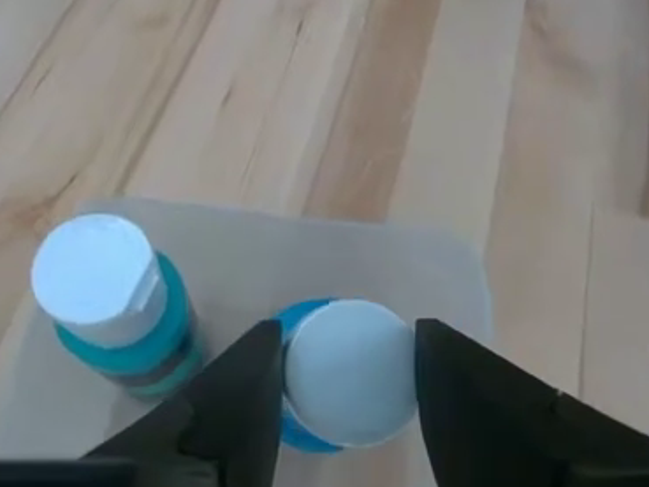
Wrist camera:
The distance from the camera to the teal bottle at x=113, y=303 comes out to 118 millimetres.
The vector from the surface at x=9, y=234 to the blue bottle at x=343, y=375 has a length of 190 millimetres.
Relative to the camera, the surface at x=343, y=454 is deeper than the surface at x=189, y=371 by 36 millimetres.
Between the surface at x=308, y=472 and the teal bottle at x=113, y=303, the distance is 116 millimetres.
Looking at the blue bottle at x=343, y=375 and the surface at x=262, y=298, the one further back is the surface at x=262, y=298.
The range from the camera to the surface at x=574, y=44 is 300 millimetres.
